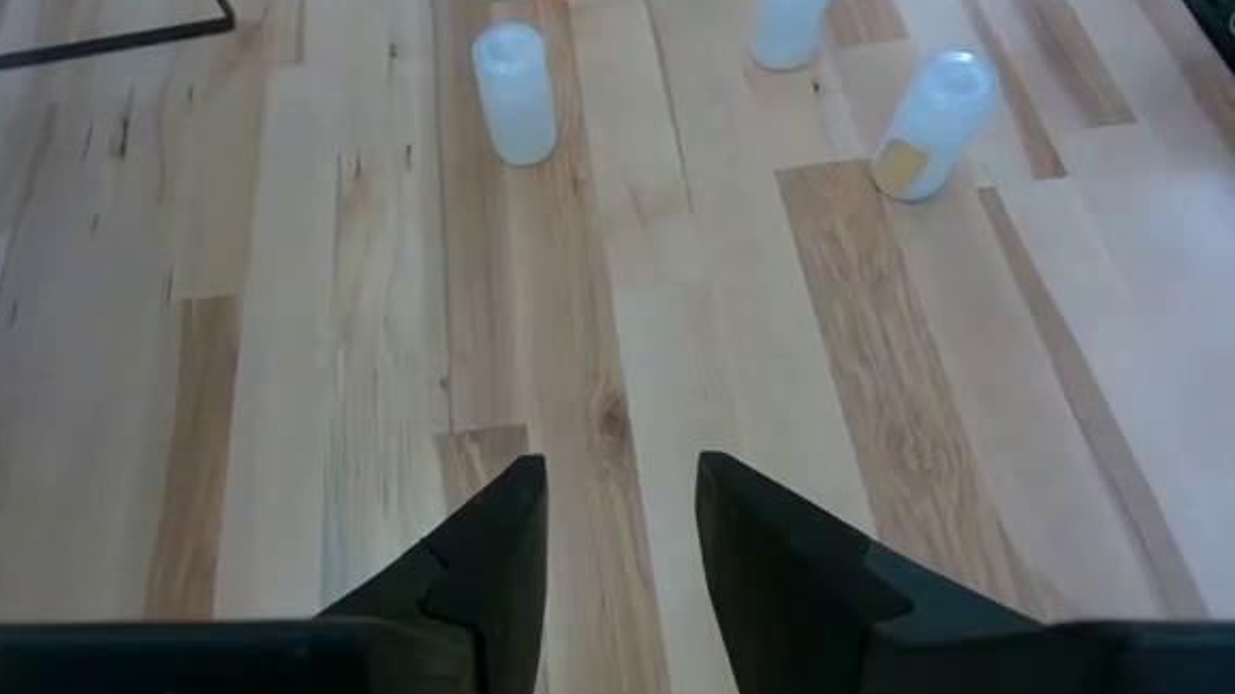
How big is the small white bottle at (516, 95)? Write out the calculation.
Actual size ~ 6.5 cm
Opposite edges: (503, 24), (530, 162)
Size in pixels = sqrt((530 - 503)**2 + (162 - 24)**2) = 141 px
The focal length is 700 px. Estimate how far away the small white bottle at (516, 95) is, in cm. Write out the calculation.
Depth = focal length * actual size / size in pixels = 700 * 6.5 / 141 = 32.3 cm
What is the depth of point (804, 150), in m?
0.344
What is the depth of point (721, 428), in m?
0.289
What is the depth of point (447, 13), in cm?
40.5
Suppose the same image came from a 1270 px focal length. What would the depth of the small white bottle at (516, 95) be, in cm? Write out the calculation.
Depth = focal length * actual size / size in pixels = 1270 * 6.5 / 141 = 58.5 cm
